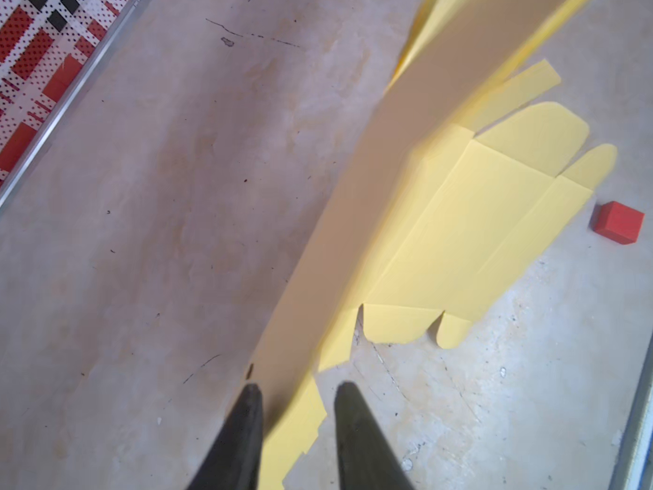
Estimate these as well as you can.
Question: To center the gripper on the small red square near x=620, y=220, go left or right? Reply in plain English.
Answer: To line up with the small red square near x=620, y=220, the gripper must shift right.

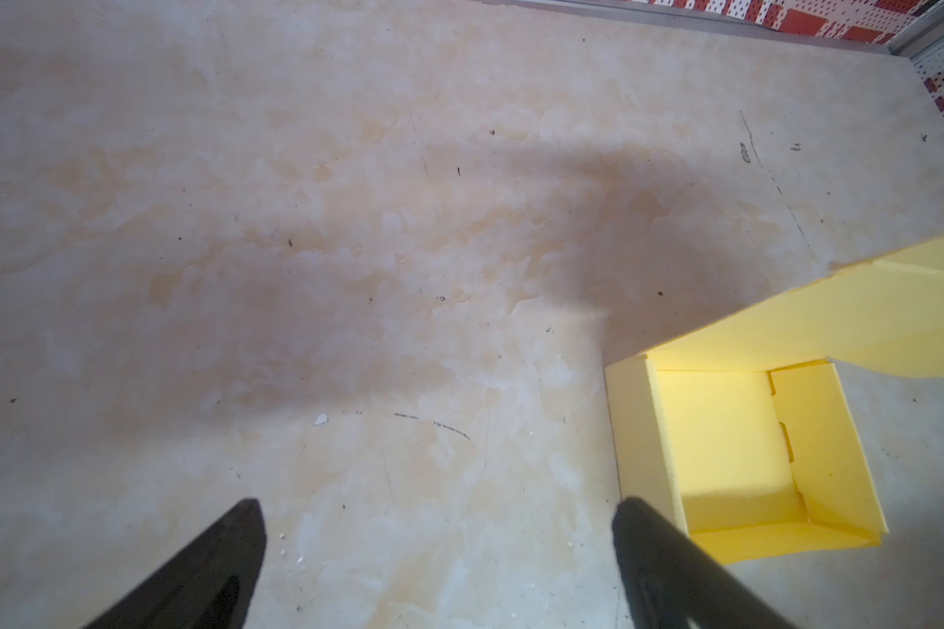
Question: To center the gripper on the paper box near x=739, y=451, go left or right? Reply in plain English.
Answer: To line up with the paper box near x=739, y=451, the gripper must shift right.

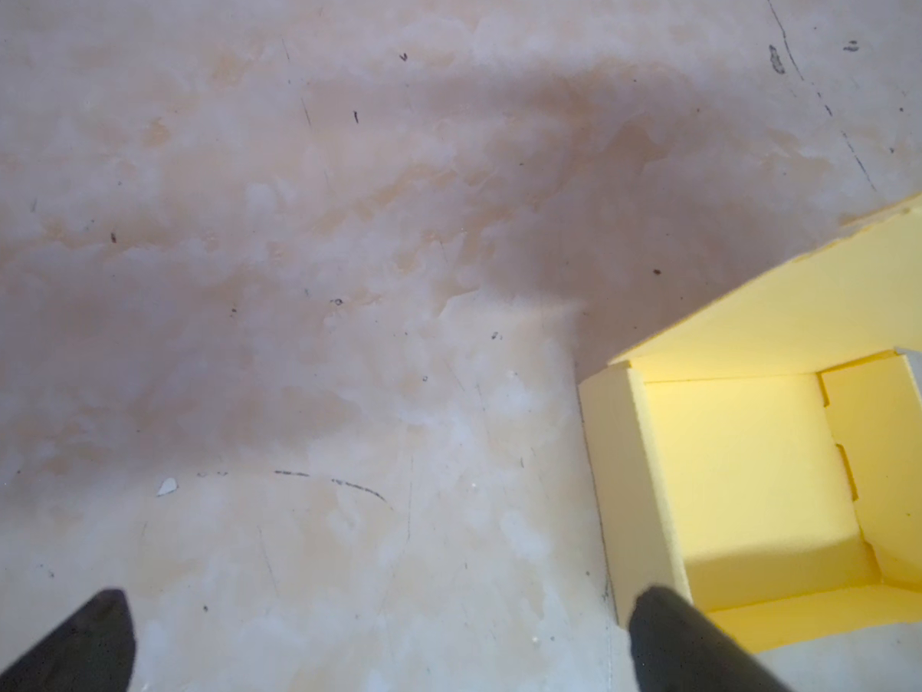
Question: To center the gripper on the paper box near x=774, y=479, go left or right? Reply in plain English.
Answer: To line up with the paper box near x=774, y=479, the gripper must shift right.

